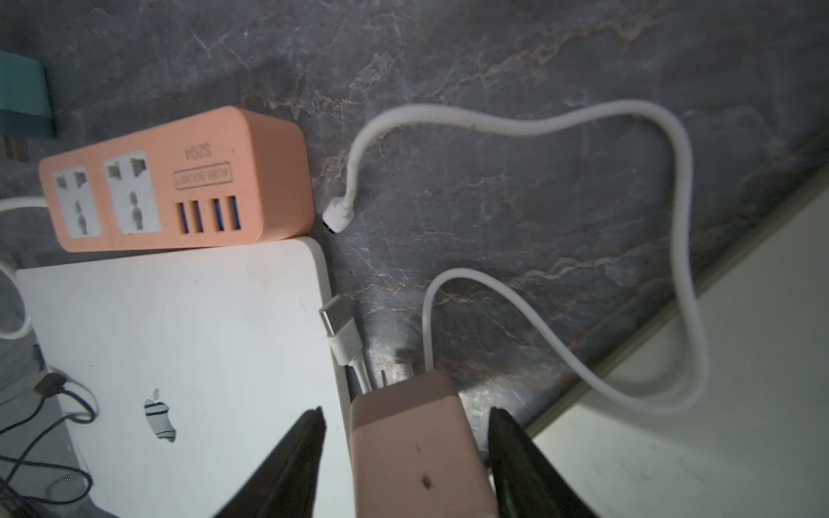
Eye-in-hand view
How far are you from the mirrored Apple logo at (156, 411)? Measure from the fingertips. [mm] Around 203 millimetres, I'd say.
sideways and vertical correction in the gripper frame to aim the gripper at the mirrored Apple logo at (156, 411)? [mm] Move the gripper 170 millimetres to the left and 87 millimetres down.
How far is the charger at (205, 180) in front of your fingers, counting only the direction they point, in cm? That'd be 5.5 centimetres.
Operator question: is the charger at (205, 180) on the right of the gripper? no
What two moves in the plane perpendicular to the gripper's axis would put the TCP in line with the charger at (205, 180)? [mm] The alignment correction needed for the charger at (205, 180) in gripper coordinates is 83 millimetres to the left and 61 millimetres up.
